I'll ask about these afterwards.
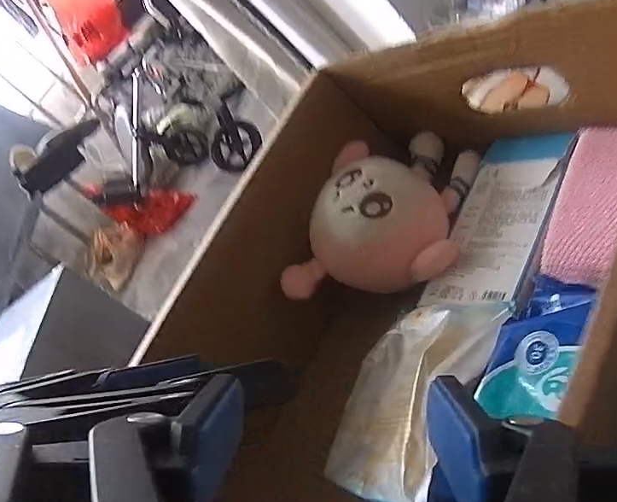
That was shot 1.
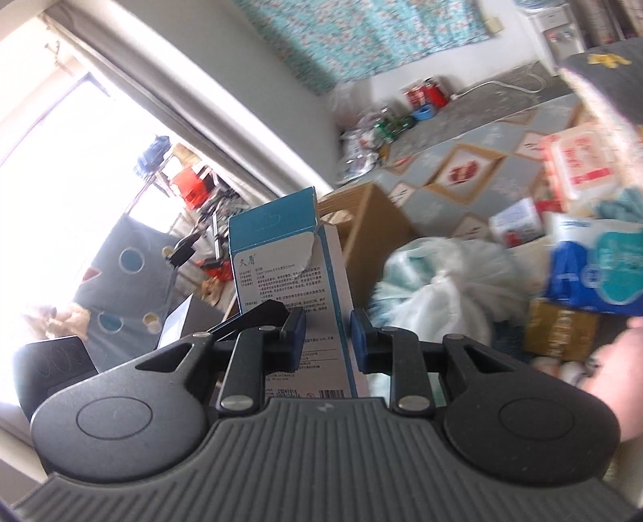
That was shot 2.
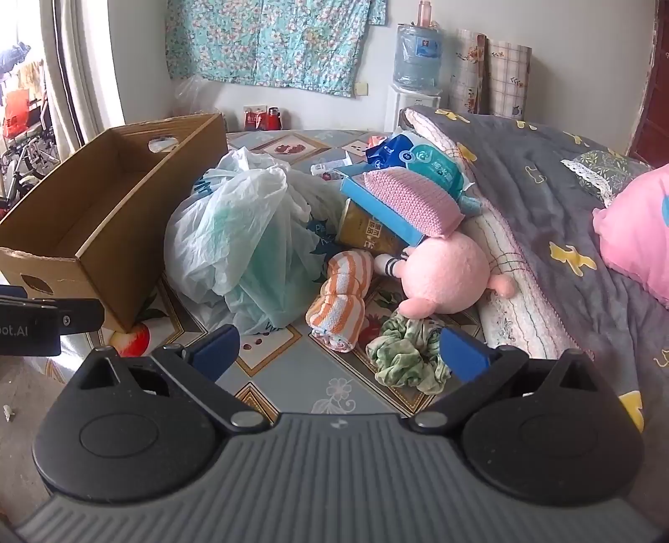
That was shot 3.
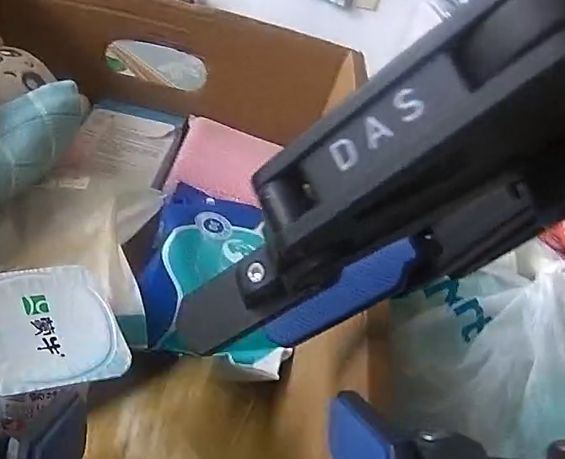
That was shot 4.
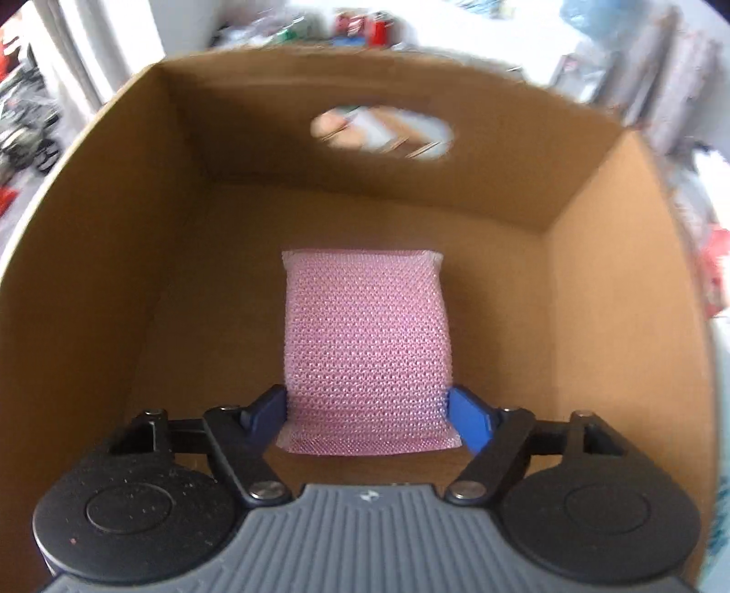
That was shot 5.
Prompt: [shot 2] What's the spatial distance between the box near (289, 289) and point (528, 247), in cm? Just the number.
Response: 27.5

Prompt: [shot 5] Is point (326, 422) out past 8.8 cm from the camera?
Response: Yes

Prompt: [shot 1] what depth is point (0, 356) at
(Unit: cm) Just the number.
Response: 131.9

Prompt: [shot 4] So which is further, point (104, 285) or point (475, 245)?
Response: point (104, 285)

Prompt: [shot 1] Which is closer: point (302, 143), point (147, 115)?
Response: point (302, 143)

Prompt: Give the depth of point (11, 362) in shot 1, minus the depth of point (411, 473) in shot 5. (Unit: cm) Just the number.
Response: 108.2

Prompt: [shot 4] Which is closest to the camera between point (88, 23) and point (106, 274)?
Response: point (106, 274)

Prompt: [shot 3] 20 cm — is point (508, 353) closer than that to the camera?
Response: Yes

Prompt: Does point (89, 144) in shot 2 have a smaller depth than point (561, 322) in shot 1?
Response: No

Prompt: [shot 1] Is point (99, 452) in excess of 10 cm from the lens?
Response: No

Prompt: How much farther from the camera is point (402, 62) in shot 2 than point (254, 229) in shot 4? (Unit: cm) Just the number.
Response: 119.3

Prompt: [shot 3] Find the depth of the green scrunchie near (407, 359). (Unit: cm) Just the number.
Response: 24.2

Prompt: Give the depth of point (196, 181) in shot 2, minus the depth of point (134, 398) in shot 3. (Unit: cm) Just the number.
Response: 207.3

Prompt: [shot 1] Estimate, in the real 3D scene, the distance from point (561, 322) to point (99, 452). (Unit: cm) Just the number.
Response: 24.1

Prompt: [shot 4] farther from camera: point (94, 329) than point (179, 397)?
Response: No

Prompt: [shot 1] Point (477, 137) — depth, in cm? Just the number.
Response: 42.5

